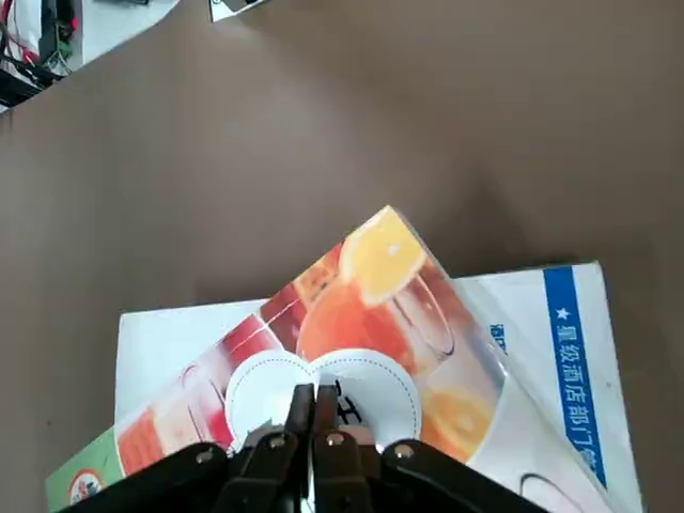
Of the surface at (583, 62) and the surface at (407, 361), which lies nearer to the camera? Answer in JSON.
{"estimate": "surface at (407, 361)"}
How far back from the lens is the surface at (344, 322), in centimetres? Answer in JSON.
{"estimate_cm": 15.8}
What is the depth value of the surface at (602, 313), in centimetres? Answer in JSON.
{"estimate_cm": 13.5}
